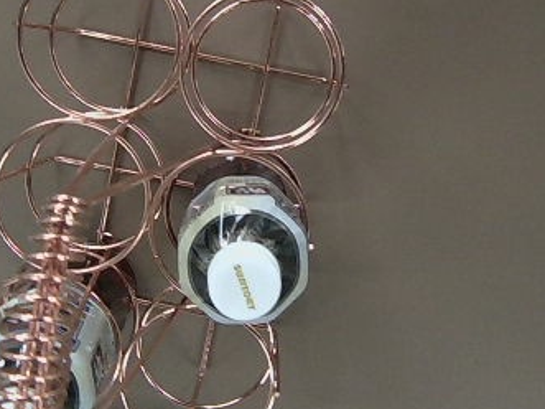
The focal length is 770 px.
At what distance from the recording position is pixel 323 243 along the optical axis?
533 mm

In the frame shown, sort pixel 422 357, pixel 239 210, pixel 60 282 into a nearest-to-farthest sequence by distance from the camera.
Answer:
pixel 60 282
pixel 239 210
pixel 422 357

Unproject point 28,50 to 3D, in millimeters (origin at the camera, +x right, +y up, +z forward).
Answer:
(-165, 104, 509)

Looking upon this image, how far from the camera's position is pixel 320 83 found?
0.514 metres

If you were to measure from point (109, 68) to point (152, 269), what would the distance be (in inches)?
5.60

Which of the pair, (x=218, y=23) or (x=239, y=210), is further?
(x=218, y=23)

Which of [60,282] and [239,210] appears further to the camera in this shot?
[239,210]

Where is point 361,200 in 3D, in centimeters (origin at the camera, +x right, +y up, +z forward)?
(6.1, 0.3, 52.8)

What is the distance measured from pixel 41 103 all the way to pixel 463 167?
29.0cm

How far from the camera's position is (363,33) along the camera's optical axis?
508 millimetres

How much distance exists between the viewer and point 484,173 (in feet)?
1.719

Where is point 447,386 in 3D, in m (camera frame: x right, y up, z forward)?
(0.122, -0.127, 0.551)

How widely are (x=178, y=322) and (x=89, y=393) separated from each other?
19.8 cm

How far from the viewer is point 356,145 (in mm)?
521

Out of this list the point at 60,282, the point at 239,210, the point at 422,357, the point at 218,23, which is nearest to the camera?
the point at 60,282

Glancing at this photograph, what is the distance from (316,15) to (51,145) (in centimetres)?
20.1

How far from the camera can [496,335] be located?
54.4cm

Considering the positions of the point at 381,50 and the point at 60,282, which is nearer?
the point at 60,282

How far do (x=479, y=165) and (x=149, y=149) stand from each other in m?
0.225

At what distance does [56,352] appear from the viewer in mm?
296

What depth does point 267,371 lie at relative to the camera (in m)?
0.547

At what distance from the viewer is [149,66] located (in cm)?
51.2

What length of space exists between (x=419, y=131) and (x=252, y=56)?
0.123 m
